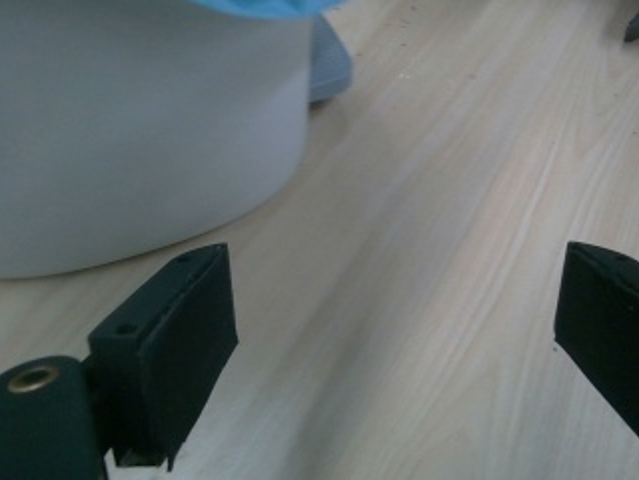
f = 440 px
What's the range from the camera to the surface at [572, 355]? No need to be exact. Use a full sentence. Looking through the camera, the surface at [572, 355] is about 4 inches away.
Using depth, how far is the surface at [488, 377] from the surface at [572, 355]? No need to be exact. Use a full sentence. Going straight from the surface at [488, 377] to the surface at [572, 355] covers 4 inches.
What distance separates the surface at [548, 443] from the camera? No need to be exact. Use a full sentence. The estimated depth of the surface at [548, 443] from the camera is 6 inches.
